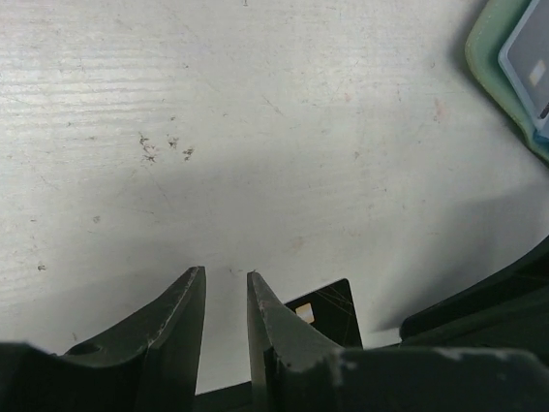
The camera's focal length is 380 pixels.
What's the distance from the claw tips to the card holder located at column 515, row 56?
roughly 16.8cm
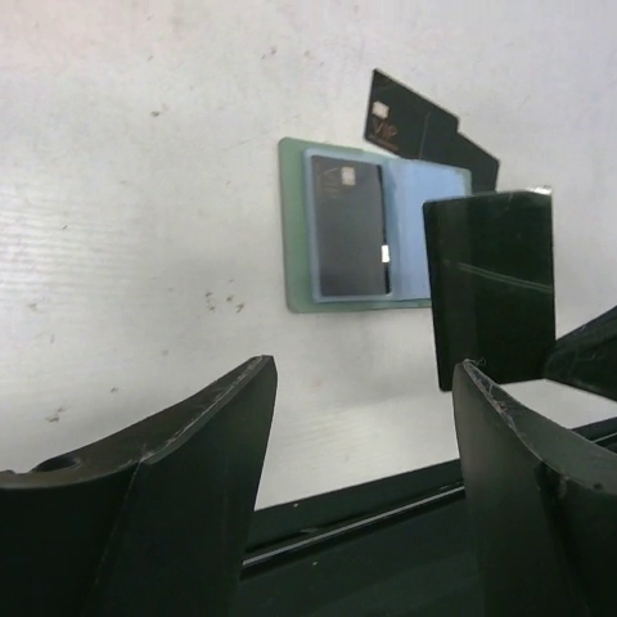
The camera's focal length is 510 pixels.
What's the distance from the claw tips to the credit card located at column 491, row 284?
roughly 8.3cm
